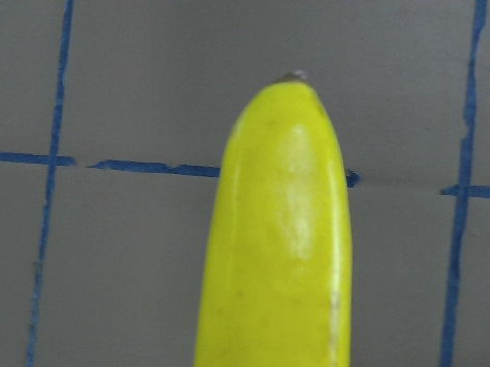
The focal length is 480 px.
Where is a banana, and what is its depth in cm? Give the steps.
Pixel: (272, 361)
Opposite edges: (202, 286), (349, 292)
Size in pixels = √((349 − 202)² + (292 − 286)²) = 147 px
True size ≈ 4.0 cm
Depth = focal length × true size / size in pixels = 480 × 4.0 / 147 = 13.1 cm
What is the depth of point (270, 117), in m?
0.139
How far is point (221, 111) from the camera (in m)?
0.470
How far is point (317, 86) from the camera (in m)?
0.451
